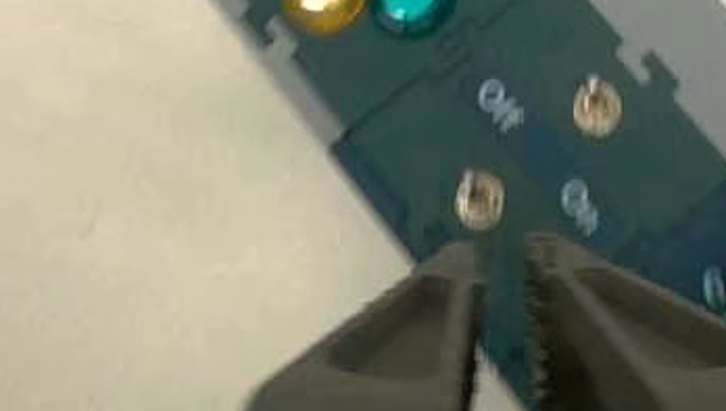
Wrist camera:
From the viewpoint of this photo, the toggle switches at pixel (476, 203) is 32 cm away.
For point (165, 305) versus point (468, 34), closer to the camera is point (468, 34).
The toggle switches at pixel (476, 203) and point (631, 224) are 6 cm apart.
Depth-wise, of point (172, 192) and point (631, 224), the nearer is point (631, 224).
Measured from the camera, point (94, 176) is 44 cm away.
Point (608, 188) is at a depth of 31 cm.
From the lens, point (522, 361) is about 31 cm away.
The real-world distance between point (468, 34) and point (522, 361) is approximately 12 cm.
